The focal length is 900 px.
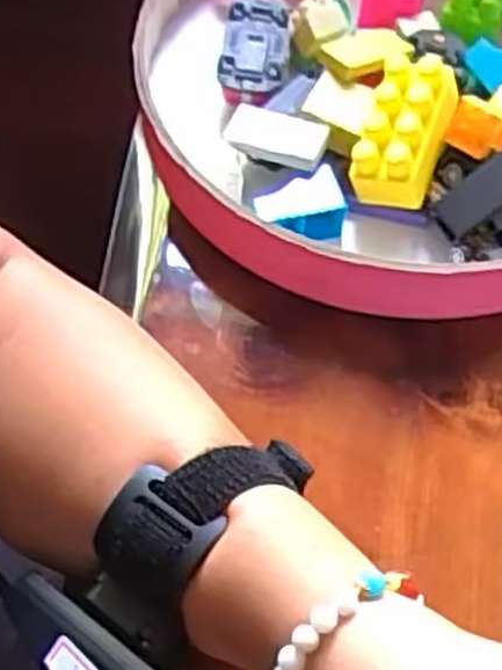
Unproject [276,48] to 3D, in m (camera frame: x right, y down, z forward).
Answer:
(0.013, -0.136, 0.463)

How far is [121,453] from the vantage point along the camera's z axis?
0.943 ft

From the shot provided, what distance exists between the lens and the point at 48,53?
83.3cm

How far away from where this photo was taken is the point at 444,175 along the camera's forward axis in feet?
1.364

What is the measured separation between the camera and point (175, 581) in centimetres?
26.9

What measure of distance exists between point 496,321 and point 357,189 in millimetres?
86

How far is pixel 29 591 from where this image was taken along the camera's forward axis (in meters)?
0.298

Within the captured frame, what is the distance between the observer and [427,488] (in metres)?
0.359

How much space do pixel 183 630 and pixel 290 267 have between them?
17.9 centimetres

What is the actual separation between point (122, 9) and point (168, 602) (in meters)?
0.603

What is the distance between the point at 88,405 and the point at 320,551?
3.70 inches

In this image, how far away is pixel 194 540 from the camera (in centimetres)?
26.7

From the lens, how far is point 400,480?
14.25 inches

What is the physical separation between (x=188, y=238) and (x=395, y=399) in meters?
0.126

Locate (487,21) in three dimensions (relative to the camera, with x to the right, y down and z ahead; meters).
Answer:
(0.116, -0.149, 0.465)

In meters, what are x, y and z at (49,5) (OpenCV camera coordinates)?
(-0.165, -0.264, 0.790)

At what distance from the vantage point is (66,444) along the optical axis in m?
0.293
